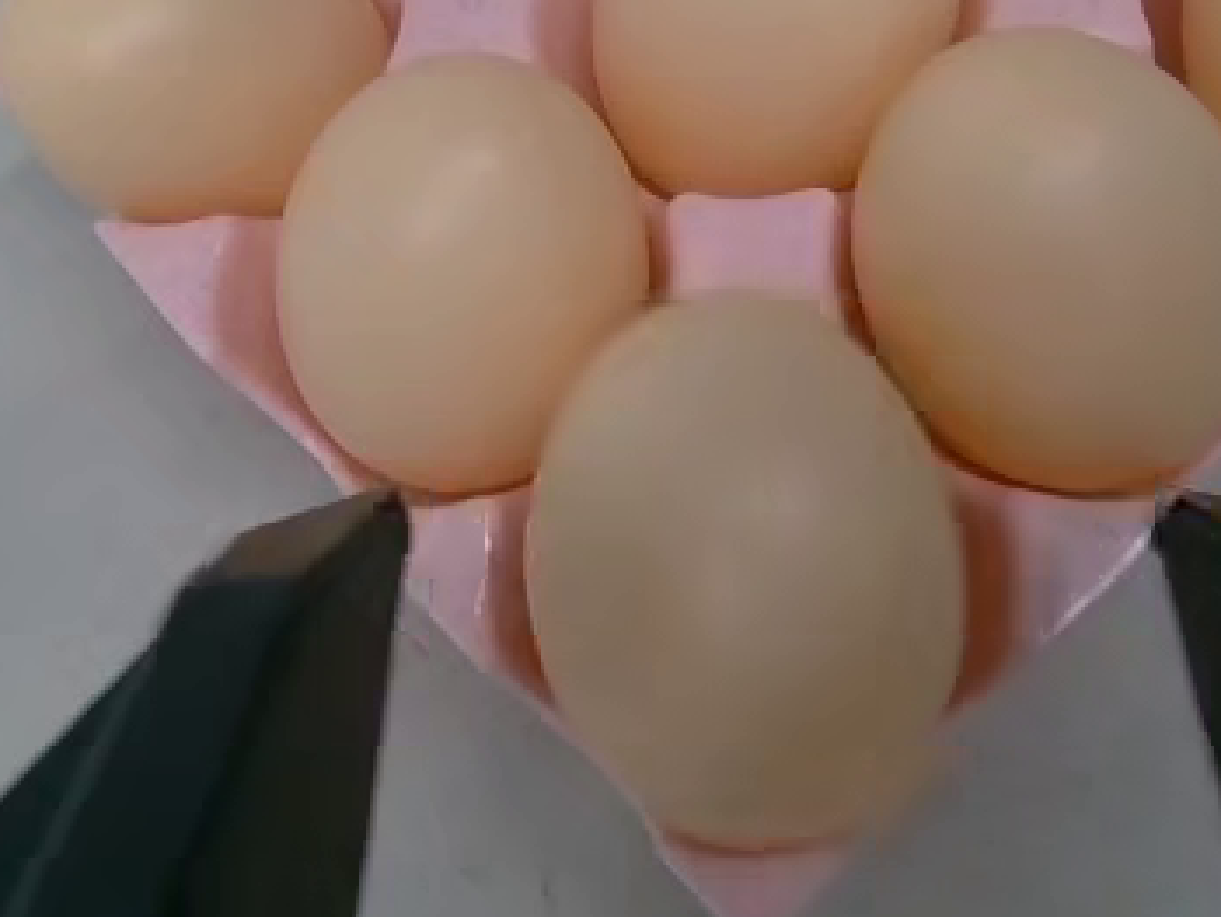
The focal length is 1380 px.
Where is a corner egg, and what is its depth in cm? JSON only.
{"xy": [744, 566], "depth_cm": 10.2}
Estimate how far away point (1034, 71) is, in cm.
12.4
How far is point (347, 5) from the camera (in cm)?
14.8
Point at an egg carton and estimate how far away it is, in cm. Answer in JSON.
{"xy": [755, 245], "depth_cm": 13.3}
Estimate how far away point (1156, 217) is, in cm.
12.0
